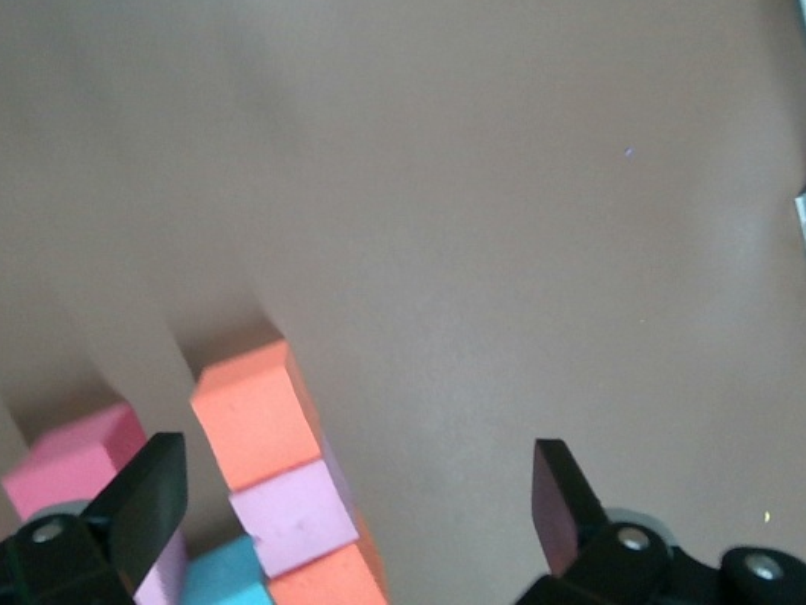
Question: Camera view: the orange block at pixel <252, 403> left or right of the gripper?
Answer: left

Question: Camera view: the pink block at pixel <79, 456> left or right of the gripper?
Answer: left

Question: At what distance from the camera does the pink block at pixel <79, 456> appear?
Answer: about 340 mm

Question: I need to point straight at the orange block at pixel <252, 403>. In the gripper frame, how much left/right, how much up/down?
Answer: 77 mm to the left; 47 mm down

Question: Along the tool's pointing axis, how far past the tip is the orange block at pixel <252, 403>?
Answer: about 182 mm

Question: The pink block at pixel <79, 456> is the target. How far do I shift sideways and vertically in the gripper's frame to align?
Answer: 175 mm to the left; 75 mm down

